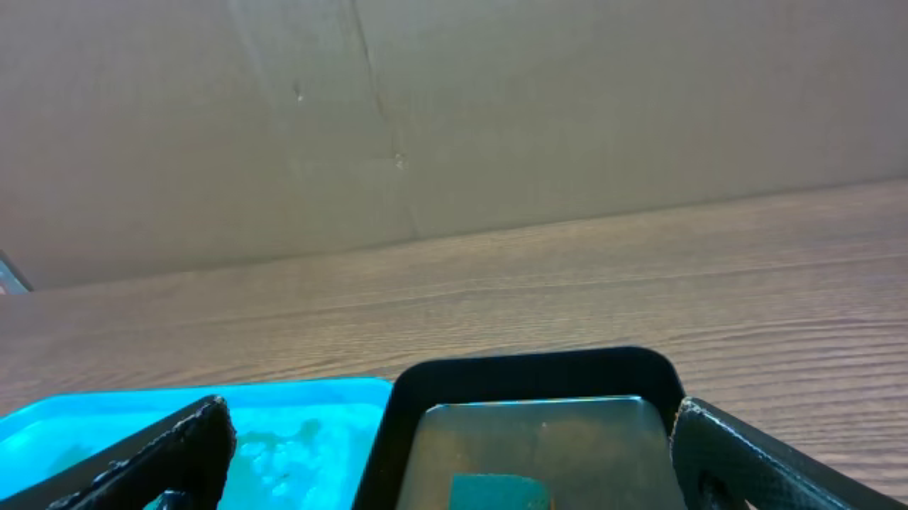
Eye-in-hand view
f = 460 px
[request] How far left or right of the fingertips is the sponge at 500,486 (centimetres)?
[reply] 2.7 to the right
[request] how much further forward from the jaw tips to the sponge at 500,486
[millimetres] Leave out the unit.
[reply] 102
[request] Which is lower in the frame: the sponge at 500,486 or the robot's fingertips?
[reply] the sponge at 500,486
